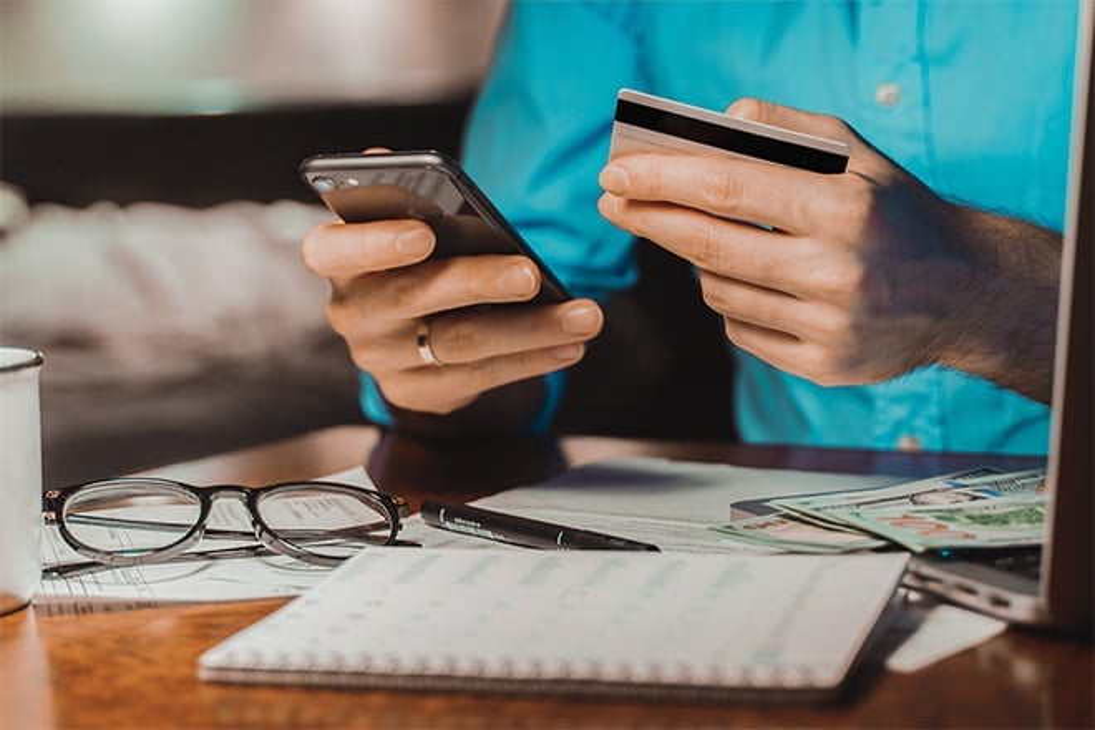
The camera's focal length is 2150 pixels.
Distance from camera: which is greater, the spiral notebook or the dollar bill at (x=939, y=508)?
dollar bill

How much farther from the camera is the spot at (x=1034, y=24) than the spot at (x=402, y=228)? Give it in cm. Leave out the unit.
28.8

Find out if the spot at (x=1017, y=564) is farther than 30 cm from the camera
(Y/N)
Y.

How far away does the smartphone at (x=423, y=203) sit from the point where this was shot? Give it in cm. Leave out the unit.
88.8

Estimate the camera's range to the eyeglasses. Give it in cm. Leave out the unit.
82.4

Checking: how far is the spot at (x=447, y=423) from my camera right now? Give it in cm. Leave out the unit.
108.8

